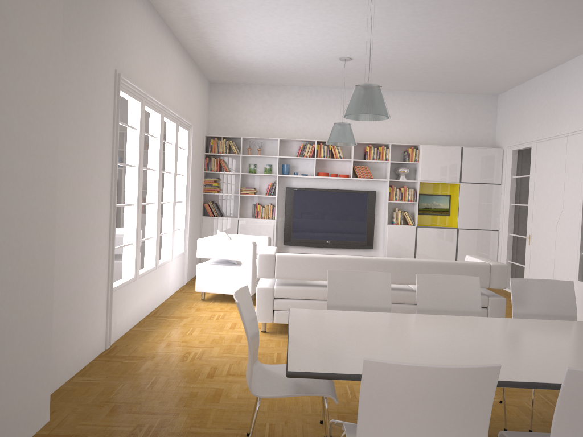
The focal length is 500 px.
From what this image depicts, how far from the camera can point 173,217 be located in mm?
6982

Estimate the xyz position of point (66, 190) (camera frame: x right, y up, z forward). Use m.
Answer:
(-1.63, 0.12, 3.65)

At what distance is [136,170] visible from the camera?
533 cm

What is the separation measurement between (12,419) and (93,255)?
1.66 metres

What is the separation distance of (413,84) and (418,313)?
19.8 feet

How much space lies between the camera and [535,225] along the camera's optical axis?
7.73 meters

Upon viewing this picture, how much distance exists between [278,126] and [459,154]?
3.32m

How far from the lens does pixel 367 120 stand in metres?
5.07

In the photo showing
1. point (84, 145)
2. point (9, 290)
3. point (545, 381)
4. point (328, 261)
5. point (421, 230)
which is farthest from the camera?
point (421, 230)

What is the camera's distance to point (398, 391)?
1.75 m

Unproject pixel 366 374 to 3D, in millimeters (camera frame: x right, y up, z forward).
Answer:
(262, -579, 1750)

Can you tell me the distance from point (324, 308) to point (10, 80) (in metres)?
3.67

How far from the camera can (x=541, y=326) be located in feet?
10.3

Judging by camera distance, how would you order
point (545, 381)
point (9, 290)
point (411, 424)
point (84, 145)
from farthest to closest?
1. point (84, 145)
2. point (9, 290)
3. point (545, 381)
4. point (411, 424)

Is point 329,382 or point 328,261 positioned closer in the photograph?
point 329,382

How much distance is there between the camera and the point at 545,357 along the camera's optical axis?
2.52 metres

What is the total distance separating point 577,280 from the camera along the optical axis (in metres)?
6.54

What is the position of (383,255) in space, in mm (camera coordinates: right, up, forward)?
(1674, -861, 9192)

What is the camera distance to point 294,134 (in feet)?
30.9

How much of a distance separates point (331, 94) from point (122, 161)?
5329 mm

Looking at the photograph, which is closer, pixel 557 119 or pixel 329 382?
pixel 329 382

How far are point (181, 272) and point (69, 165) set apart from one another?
4146 mm

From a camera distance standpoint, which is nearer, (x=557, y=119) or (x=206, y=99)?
(x=557, y=119)
